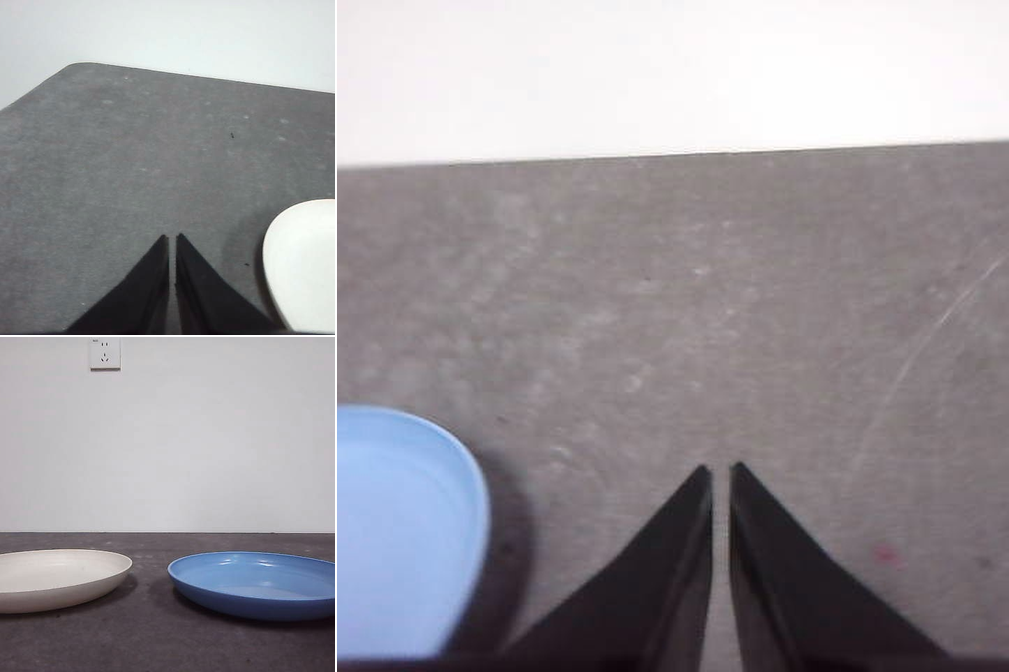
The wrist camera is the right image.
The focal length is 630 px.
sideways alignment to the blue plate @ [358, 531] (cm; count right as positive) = -16
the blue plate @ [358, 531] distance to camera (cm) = 28
